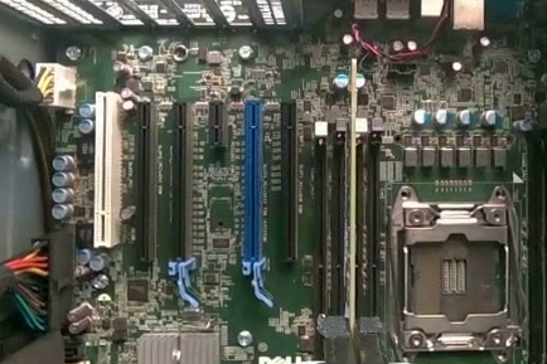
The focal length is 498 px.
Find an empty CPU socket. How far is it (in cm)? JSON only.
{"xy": [454, 267], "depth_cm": 28.7}
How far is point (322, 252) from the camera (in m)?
0.285
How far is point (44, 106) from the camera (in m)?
0.273
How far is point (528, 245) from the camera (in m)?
0.290
